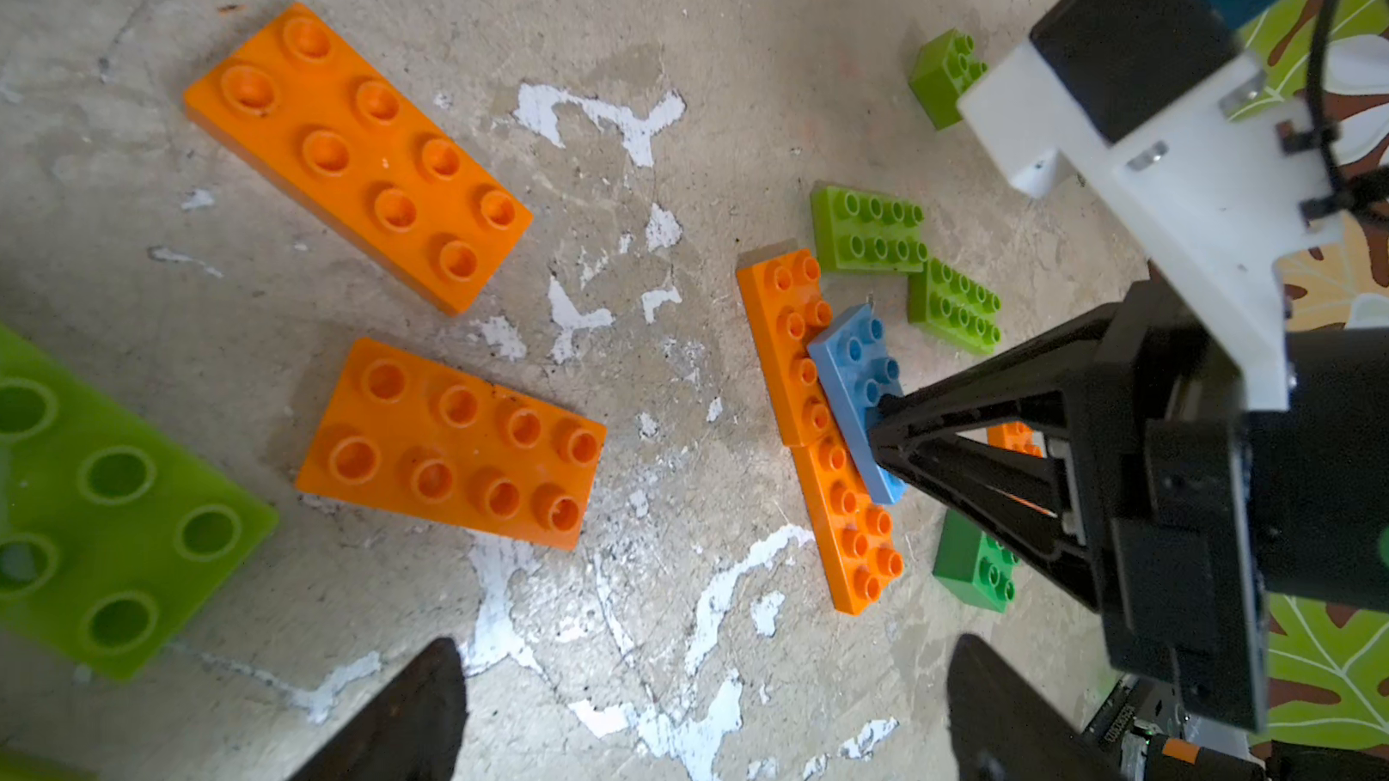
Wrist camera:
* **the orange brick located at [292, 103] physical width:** 3.1 centimetres
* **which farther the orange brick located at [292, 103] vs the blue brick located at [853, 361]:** The blue brick
